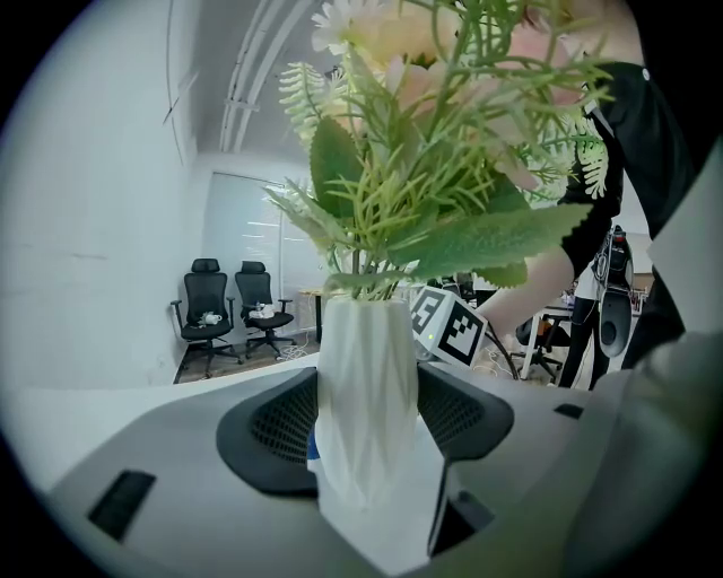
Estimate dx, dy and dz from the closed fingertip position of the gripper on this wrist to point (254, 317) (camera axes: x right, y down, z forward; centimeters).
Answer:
(-127.9, 31.7, 167.6)

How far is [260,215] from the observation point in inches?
81.20

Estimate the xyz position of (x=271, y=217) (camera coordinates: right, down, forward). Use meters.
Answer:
(-1.311, -0.984, 2.175)

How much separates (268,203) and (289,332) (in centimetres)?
194.3

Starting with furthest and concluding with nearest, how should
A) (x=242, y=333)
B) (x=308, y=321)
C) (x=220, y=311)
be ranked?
(x=308, y=321) → (x=242, y=333) → (x=220, y=311)

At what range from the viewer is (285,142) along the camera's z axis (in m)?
2.072

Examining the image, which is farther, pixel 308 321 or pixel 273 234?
pixel 308 321

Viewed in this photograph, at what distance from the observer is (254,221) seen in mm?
2020

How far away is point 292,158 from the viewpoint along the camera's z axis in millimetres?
2214

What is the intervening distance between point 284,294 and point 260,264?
1.874ft

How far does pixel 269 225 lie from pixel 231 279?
35.73 inches

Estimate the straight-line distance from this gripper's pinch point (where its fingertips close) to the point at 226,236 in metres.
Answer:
2.520

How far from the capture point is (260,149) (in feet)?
6.123

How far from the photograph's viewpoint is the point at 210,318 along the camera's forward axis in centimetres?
142.5

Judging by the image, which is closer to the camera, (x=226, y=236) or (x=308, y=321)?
(x=226, y=236)

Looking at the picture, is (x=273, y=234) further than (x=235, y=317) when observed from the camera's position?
Yes

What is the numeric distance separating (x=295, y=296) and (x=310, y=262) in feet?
1.925

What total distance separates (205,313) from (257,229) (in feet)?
4.109

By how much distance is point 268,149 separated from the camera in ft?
6.361

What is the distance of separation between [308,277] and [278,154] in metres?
2.003

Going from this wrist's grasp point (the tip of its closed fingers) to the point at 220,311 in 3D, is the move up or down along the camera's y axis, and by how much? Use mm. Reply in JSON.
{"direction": "down", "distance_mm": 232}

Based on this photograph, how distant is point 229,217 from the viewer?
1785 millimetres

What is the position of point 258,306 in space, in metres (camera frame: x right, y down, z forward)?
(-1.301, 0.252, 1.909)

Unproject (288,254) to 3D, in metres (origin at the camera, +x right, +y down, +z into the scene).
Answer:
(-1.117, -0.471, 2.406)

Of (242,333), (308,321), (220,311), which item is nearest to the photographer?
(220,311)

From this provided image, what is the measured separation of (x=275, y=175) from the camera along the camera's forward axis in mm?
2104
